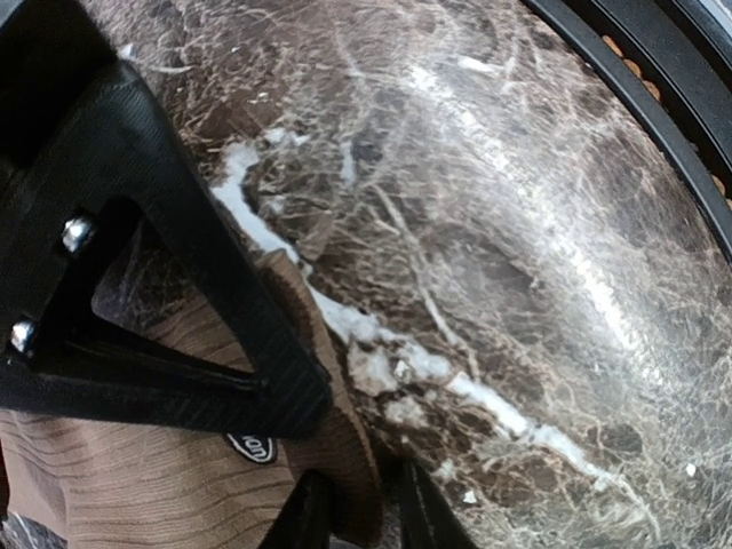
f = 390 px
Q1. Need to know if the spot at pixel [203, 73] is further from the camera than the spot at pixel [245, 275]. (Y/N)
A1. Y

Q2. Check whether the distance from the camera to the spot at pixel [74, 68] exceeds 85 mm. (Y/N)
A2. N

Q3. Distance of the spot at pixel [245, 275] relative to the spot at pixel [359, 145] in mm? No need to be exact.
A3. 48

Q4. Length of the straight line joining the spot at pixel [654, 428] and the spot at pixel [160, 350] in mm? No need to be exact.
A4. 130

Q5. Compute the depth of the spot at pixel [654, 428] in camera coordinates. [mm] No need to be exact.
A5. 81

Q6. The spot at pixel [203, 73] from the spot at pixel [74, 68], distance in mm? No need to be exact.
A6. 77

